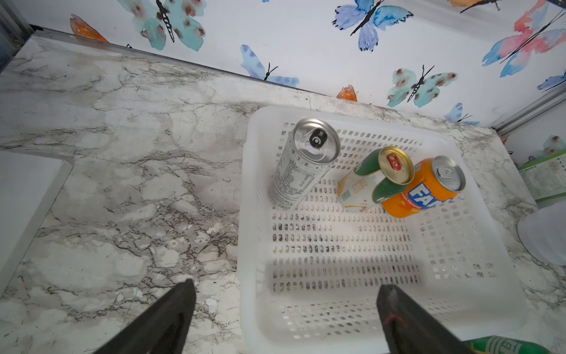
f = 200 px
How far should I advance the hand so its fingertips are level with the gold-topped green-and-cream can at (382, 176) in inches? Just the number.
6.5
What's the range from the camera to the white lattice basket at (319, 255) in inches? Just the number.
11.9
How far must the fingertips go to be at the orange Fanta can at (439, 182) in inches? Just the number.
10.6
Project the fingertip-to-silver can at (311, 149) vector onto the approach axis: how long is it in inches? Just the number.
5.0
To aim the TCP right at the silver can at (311, 149), is that up or down in the image?
up
The silver can at (311, 149), left or right of the fingertips, and how much in inches?
1.0 to the right
